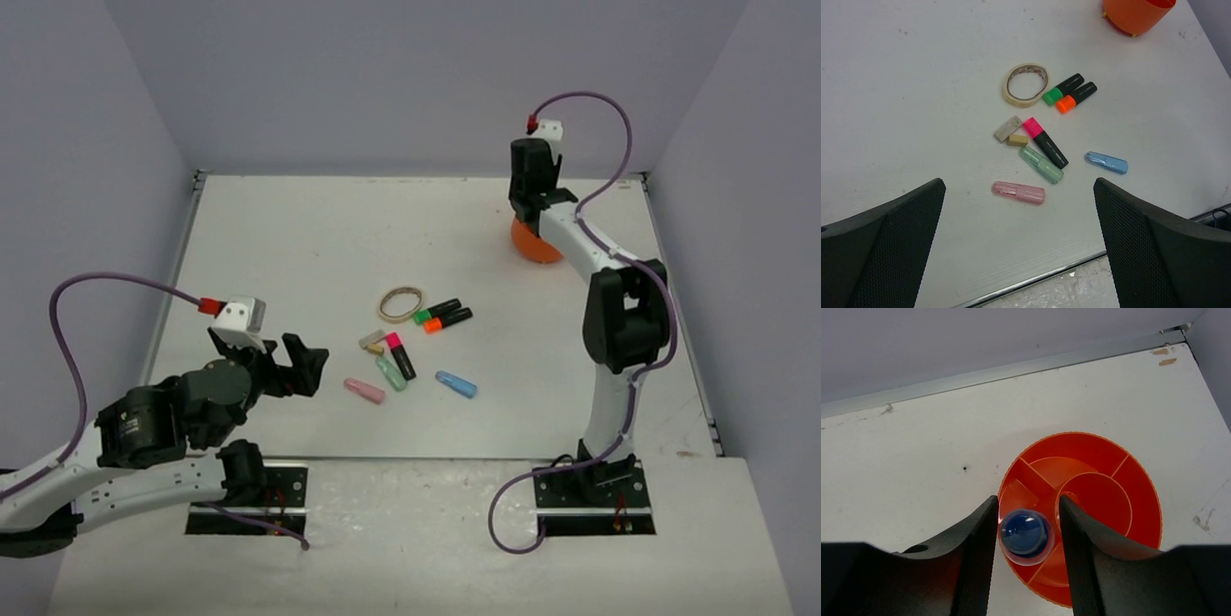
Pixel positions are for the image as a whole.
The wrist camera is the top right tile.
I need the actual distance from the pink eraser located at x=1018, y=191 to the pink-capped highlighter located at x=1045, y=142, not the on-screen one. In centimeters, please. About 9.9cm.
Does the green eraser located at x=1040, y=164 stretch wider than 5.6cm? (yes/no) No
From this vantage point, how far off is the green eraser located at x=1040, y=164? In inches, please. Maybe 16.7in.
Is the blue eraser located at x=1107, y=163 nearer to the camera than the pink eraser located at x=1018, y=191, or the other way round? The pink eraser is closer to the camera.
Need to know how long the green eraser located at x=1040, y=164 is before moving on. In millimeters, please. That's around 85mm.
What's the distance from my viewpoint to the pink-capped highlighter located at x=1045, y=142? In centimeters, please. Maybe 43.5cm.
